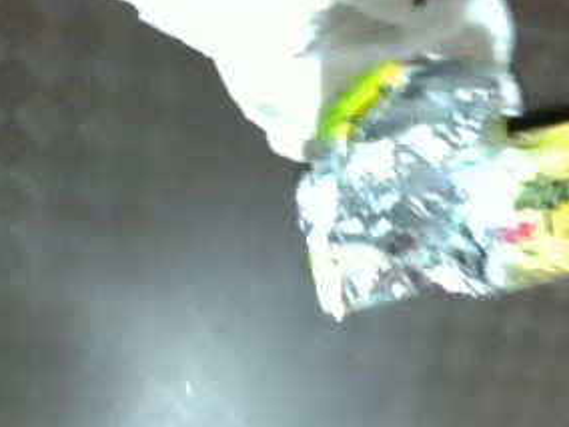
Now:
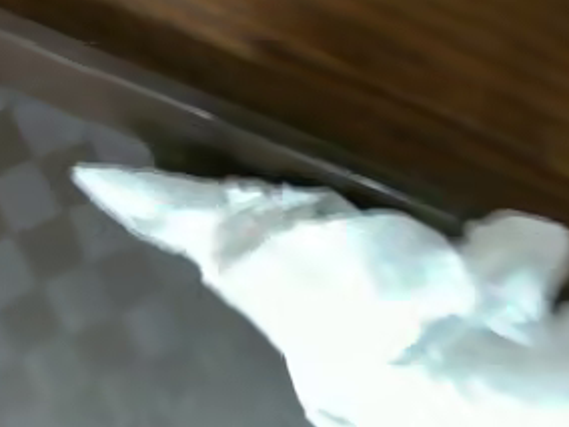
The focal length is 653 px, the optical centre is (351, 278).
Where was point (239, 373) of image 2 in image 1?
[187, 99]
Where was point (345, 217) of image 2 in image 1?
out of view
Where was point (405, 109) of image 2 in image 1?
out of view
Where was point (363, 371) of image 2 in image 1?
[276, 65]
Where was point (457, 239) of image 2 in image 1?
out of view
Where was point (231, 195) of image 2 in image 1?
out of view
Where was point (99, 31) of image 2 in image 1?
out of view
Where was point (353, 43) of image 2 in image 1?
out of view
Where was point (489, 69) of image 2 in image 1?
out of view
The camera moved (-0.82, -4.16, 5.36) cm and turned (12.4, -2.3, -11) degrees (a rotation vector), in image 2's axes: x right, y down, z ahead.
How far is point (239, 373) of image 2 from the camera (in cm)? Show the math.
Match in image 1: (187, 99)
Lens distortion: small
With the camera's turn undone = (187, 99) rotated by (-12.4, 2.3, 11) degrees = (242, 221)
Disparity in y = 221 - 373 = -152 px
Pixels from centre = 221 - 278 = -57 px
Depth = (focal length * move down - pixels from centre * move ahead) / disparity = (653 * (-4.16) - (-57) * 5.36) / (-152) = (-2716.48 - (-305.52)) / (-152) = -2410.96 / (-152) = 15.9 cm
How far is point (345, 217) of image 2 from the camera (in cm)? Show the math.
Match in image 1: out of view, so can't triangulate
Depth: about 13.2 cm
